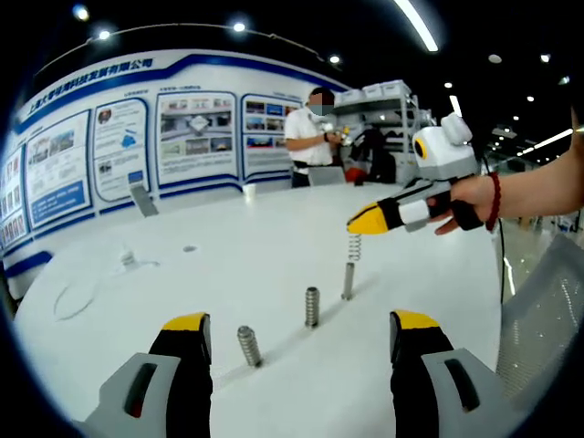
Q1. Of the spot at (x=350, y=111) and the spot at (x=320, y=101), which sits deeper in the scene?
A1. the spot at (x=350, y=111)

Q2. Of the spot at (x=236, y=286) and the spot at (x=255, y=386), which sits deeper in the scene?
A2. the spot at (x=236, y=286)

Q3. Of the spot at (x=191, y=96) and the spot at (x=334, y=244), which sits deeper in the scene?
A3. the spot at (x=191, y=96)

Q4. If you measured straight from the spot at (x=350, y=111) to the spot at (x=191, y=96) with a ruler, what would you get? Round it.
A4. approximately 2.3 metres

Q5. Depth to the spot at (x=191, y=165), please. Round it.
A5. approximately 1.8 metres

